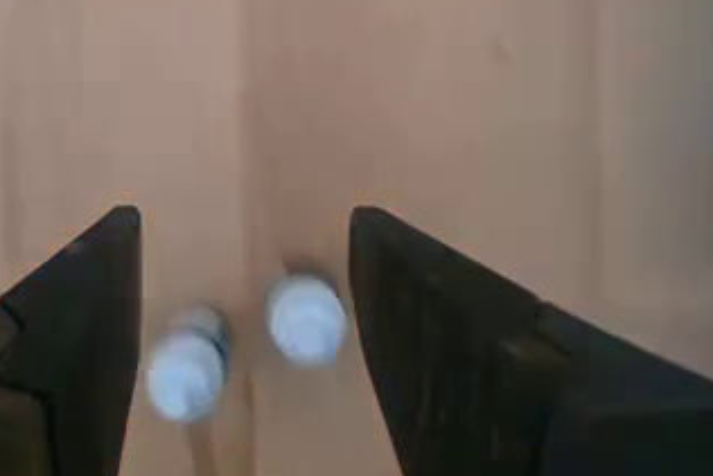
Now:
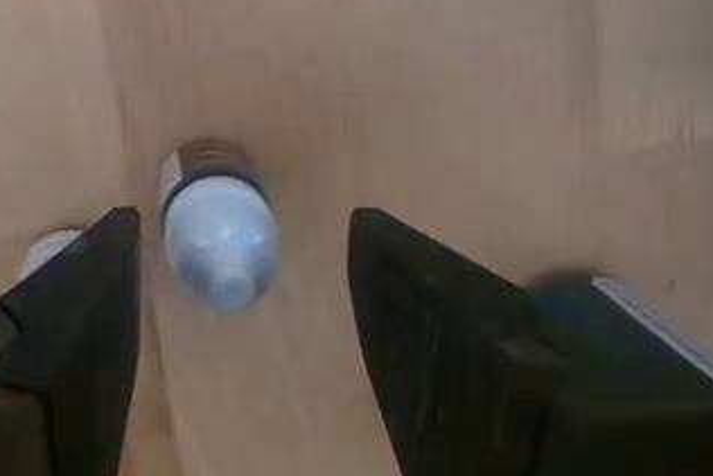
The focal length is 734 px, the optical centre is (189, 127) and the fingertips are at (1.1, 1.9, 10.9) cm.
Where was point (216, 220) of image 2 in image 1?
[304, 304]
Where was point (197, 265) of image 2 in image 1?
[286, 335]
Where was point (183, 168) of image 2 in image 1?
[287, 270]
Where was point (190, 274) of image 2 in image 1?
[281, 342]
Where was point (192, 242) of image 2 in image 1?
[286, 319]
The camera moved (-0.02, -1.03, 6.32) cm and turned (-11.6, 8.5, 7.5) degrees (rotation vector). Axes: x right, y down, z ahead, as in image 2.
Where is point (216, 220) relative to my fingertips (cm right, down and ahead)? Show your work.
Match in image 1: (304, 304)
Lens distortion: small
Corrected for the turn = (304, 304) rotated by (11.6, -8.5, -7.5) degrees = (204, 142)
Disparity in y = 142 - 220 = -78 px
Pixels from centre = 142 - 127 = 15 px
Depth = (focal length × move down - pixels from centre × move ahead) / disparity = (734 × (-1.03) - 15 × 6.32) / (-78) = (-756.02 - 94.8) / (-78) = -850.82 / (-78) = 10.9 cm
Right of the camera = (x - centre x) × depth / focal length = (216 - 189) × 10.9 / 734 = 0.4 cm
Down from the camera = (y - centre y) × depth / focal length = (220 - 127) × 10.9 / 734 = 1.4 cm
Offset = (right, down, depth) - fingertips = (0.4, 1.4, 10.9) - (1.1, 1.9, 10.9) = (-0.7, -0.5, 0.0) cm
Would the fingertips close on that exact spot? yes
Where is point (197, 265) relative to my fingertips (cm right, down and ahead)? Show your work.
Match in image 1: (286, 335)
Lens distortion: small
Corrected for the turn = (286, 335) rotated by (11.6, -8.5, -7.5) degrees = (191, 173)
Disparity in y = 173 - 265 = -92 px
Pixels from centre = 173 - 127 = 46 px
Depth = (focal length × move down - pixels from centre × move ahead) / disparity = (734 × (-1.03) - 46 × 6.32) / (-92) = (-756.02 - 290.72) / (-92) = -1046.74 / (-92) = 11.4 cm
Right of the camera = (x - centre x) × depth / focal length = (197 - 189) × 11.4 / 734 = 0.1 cm
Down from the camera = (y - centre y) × depth / focal length = (265 - 127) × 11.4 / 734 = 2.1 cm
Offset = (right, down, depth) - fingertips = (0.1, 2.1, 11.4) - (1.1, 1.9, 10.9) = (-1.0, 0.2, 0.5) cm
Would the fingertips close on that exact spot? yes
